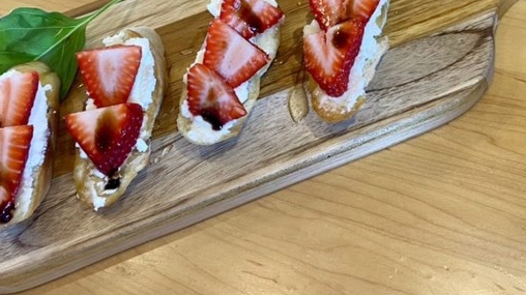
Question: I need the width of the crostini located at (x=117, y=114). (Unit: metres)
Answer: I'd estimate 0.035 metres.

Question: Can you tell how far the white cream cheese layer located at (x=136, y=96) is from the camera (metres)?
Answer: That's 0.356 metres.

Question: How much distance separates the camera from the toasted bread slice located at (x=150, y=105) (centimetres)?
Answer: Maybe 35.9 centimetres.

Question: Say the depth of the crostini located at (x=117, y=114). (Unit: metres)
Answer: 0.345 metres from the camera.

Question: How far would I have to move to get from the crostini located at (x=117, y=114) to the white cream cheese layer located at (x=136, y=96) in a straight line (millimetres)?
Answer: My estimate is 14 millimetres.

